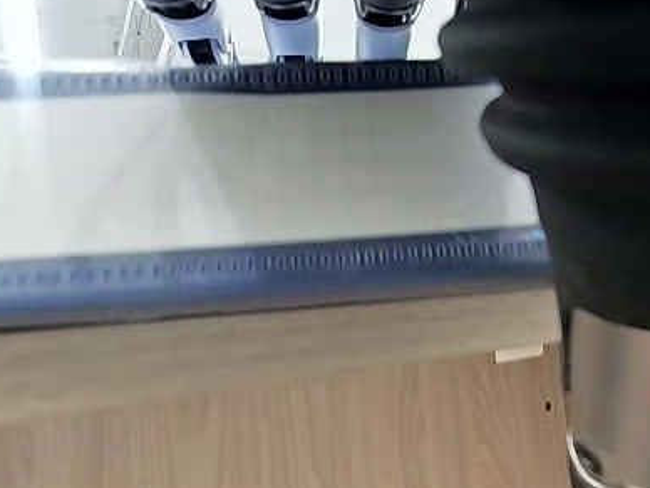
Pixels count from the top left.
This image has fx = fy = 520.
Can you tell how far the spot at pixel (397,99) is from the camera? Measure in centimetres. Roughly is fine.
8
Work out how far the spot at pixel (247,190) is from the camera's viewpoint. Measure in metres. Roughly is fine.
0.07
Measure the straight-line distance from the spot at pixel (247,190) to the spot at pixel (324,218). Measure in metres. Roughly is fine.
0.01
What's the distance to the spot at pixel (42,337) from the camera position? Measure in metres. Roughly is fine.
0.09
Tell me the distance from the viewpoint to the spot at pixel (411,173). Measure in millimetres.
77
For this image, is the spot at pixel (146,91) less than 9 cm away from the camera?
yes
